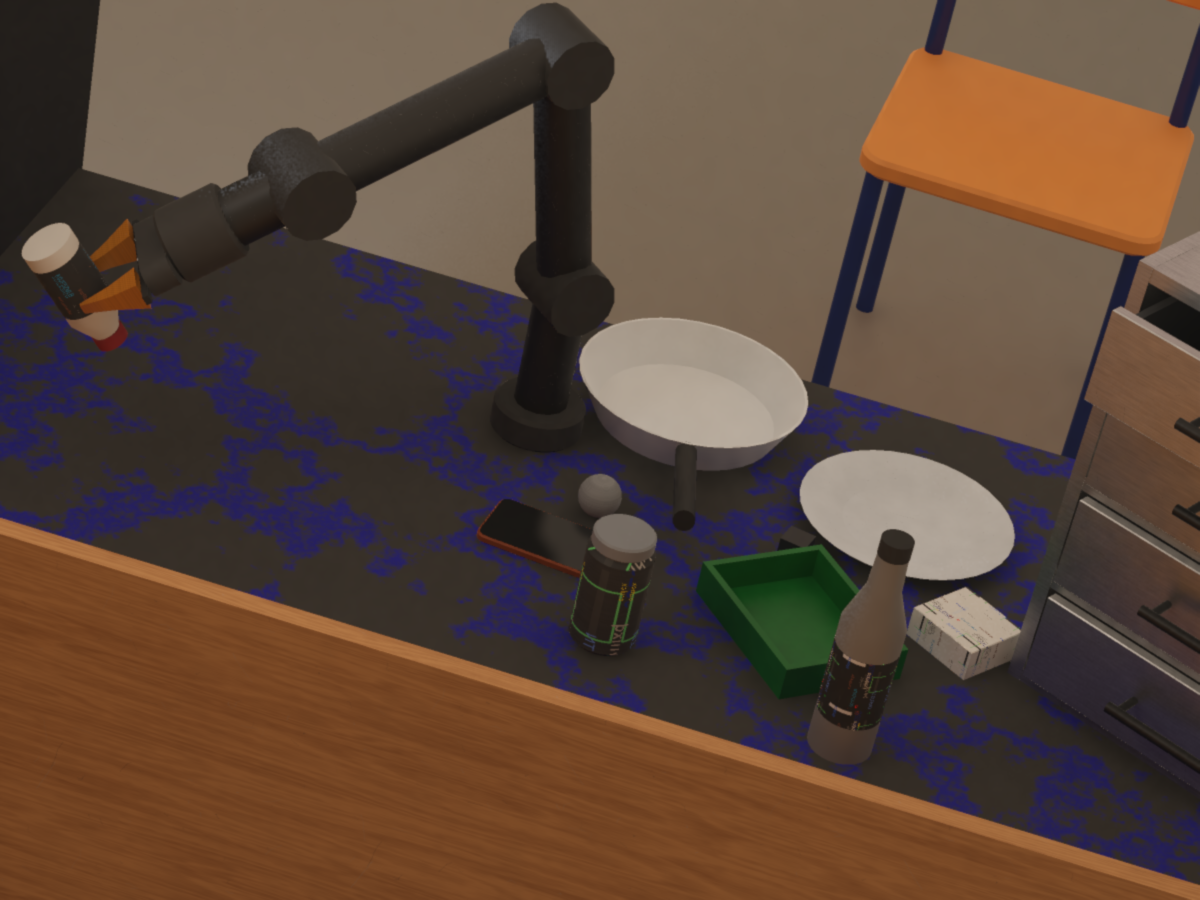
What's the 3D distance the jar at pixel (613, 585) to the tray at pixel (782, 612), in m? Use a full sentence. The segment joining the jar at pixel (613, 585) and the tray at pixel (782, 612) has a length of 0.23m.
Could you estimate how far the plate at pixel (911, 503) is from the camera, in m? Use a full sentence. Looking through the camera, the plate at pixel (911, 503) is about 3.24m away.
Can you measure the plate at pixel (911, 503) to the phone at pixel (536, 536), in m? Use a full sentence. The vector from the plate at pixel (911, 503) to the phone at pixel (536, 536) has a length of 0.42m.
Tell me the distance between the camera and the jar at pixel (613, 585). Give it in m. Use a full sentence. The distance from the camera to the jar at pixel (613, 585) is 2.89m.
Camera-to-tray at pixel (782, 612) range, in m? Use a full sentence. In this image, the depth of the tray at pixel (782, 612) is roughly 3.05m.
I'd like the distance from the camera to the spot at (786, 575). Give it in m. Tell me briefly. Measured from the camera, the spot at (786, 575) is 3.09m away.
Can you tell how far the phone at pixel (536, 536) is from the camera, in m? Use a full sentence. Looking through the camera, the phone at pixel (536, 536) is about 3.07m away.
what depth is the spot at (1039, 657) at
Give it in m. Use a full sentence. Relative to the camera, the spot at (1039, 657) sits at a depth of 2.99m.
